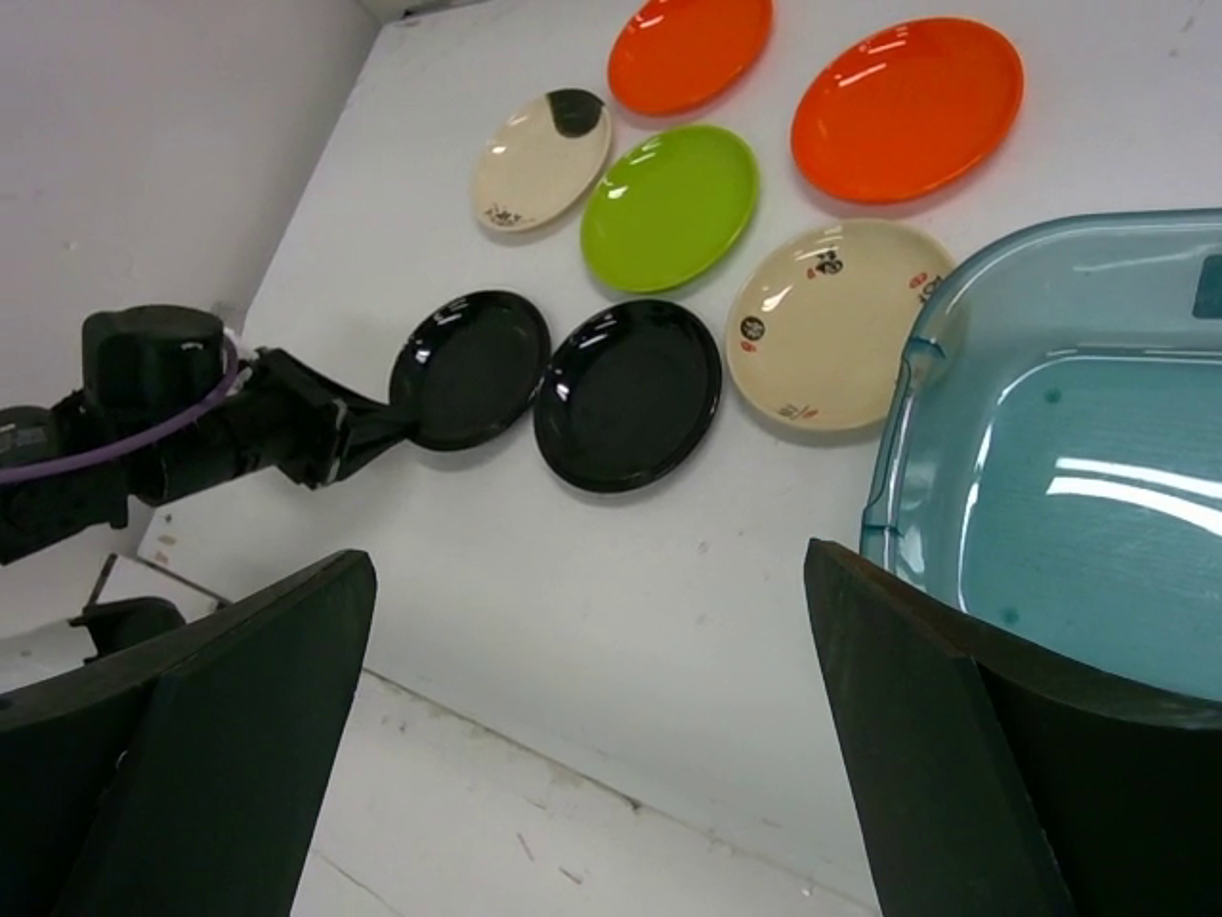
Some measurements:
Query: 25 cm of clearance, enough for the black plate at (631, 392)? Write 1 for yes and 0 for no.
Result: 1
Query: how far between the black plate at (631, 392) and the cream plate at (825, 314)
Result: 14.6 cm.
Query: distance from camera to the black plate at (631, 392)?
Result: 55.2 cm.
